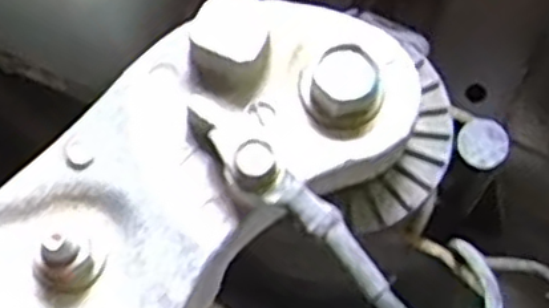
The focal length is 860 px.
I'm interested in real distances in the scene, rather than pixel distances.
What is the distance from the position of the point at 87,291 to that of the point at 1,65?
6.85 inches

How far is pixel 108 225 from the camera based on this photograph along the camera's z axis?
0.765 feet

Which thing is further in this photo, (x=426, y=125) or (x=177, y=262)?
(x=426, y=125)

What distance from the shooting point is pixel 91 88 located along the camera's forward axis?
0.36 meters

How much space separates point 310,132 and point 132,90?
4.9 cm

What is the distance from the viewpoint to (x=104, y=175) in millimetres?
234

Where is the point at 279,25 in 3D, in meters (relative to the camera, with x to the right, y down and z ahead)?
(0.002, -0.035, 0.239)

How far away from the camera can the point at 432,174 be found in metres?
0.26

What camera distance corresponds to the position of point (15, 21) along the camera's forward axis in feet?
1.12

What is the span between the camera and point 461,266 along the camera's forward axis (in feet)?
0.86

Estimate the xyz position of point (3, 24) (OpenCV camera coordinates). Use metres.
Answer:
(-0.106, -0.050, 0.348)

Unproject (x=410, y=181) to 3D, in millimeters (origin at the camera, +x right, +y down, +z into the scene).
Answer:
(40, 8, 254)

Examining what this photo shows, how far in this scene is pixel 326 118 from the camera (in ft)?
0.77

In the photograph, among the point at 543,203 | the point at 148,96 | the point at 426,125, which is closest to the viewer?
the point at 148,96

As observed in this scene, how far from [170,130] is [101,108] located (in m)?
0.02

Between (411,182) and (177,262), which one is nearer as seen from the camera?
(177,262)

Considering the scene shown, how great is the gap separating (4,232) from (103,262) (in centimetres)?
2.7

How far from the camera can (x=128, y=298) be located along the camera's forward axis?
0.739 feet

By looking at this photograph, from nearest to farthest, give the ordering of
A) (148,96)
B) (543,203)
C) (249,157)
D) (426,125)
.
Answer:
(249,157), (148,96), (426,125), (543,203)

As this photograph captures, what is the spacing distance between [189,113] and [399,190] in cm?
6.8

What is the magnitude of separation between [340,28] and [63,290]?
0.343 ft

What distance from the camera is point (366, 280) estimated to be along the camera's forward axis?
0.676 feet
